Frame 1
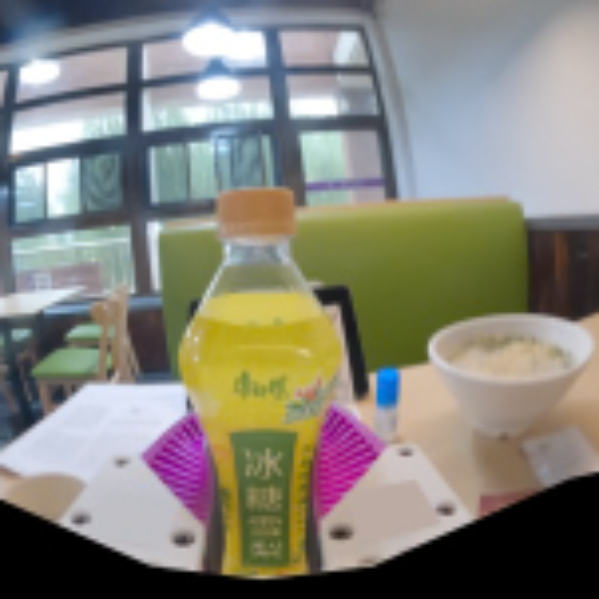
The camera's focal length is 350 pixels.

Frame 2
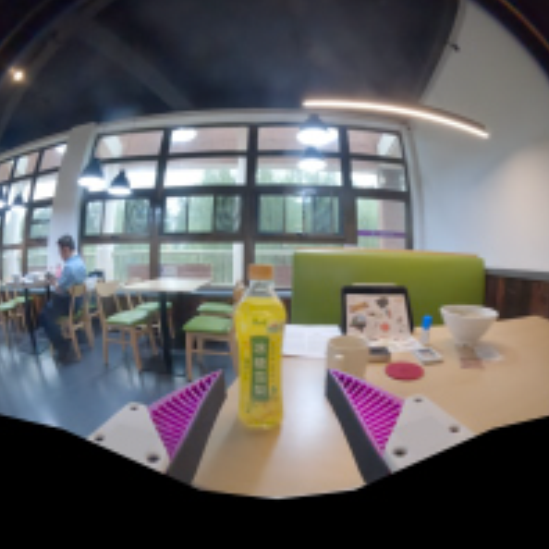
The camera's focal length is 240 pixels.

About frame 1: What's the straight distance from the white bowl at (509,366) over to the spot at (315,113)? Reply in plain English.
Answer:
A string stretched from the white bowl at (509,366) to the spot at (315,113) would measure 2.99 m.
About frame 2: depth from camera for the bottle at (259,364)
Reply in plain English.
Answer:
By my estimate, the bottle at (259,364) is 0.26 m from the camera.
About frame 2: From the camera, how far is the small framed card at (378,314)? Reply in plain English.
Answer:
The depth of the small framed card at (378,314) is 0.74 m.
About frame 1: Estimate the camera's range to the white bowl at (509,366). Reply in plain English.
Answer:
The distance between the camera and the white bowl at (509,366) comes out to 0.31 m.
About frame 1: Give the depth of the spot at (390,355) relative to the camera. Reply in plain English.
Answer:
The spot at (390,355) is at a depth of 1.09 m.
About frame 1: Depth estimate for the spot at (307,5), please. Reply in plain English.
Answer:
The spot at (307,5) lies at roughly 2.32 m from the camera.
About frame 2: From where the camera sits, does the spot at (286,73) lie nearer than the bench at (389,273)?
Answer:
no
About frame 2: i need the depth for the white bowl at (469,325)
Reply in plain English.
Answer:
Relative to the camera, the white bowl at (469,325) sits at a depth of 0.46 m.
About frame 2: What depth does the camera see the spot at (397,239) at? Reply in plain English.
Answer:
The picture puts the spot at (397,239) at a depth of 3.10 m.
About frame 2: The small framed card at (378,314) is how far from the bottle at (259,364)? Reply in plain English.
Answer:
The actual distance between the bottle at (259,364) and the small framed card at (378,314) is close to 0.60 m.
